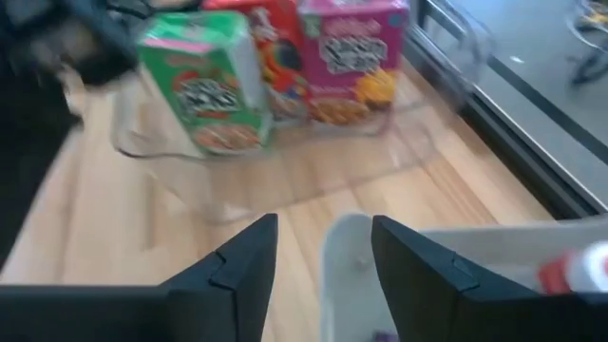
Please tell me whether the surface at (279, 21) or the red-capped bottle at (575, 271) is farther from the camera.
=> The surface at (279, 21)
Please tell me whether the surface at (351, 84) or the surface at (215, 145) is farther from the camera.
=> The surface at (215, 145)
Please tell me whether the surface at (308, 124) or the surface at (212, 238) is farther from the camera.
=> The surface at (308, 124)
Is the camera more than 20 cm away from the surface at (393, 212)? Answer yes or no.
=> Yes
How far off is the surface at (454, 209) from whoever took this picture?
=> About 24 cm
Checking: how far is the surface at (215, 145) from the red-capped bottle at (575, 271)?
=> About 26 cm
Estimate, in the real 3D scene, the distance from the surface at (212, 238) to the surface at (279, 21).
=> About 18 cm
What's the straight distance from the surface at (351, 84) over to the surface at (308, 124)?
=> About 7 cm
